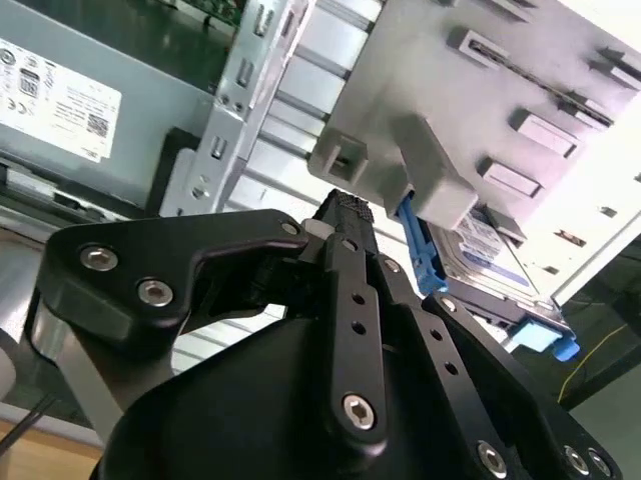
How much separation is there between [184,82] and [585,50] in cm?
30.5

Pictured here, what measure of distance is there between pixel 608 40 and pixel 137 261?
14.83 inches

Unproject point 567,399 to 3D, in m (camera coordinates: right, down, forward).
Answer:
(1.113, 0.724, 1.758)

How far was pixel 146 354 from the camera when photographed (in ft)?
0.228

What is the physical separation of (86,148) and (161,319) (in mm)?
180

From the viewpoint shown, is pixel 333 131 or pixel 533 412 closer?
pixel 533 412

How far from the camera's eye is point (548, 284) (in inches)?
17.28

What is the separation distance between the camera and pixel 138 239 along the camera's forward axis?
81mm

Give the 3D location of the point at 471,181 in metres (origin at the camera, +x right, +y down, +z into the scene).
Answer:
(0.141, -0.053, 0.366)

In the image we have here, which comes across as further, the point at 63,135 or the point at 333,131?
the point at 333,131

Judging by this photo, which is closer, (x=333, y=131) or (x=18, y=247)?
(x=333, y=131)

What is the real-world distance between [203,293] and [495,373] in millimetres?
75

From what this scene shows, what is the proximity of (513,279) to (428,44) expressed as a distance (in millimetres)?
192

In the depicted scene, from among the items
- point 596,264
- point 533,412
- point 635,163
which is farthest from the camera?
point 596,264

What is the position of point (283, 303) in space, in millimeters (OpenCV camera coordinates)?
(-10, 18, 112)

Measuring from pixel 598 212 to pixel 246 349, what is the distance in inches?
16.93

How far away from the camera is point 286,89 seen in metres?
0.339

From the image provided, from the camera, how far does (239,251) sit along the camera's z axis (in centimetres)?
9.5

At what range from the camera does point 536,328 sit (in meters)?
0.259

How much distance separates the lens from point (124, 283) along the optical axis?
70mm

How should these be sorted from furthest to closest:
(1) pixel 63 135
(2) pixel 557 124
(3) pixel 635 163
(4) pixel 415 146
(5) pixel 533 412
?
(3) pixel 635 163, (2) pixel 557 124, (4) pixel 415 146, (1) pixel 63 135, (5) pixel 533 412

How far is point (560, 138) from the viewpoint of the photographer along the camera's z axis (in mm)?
335

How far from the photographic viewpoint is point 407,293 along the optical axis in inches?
4.54
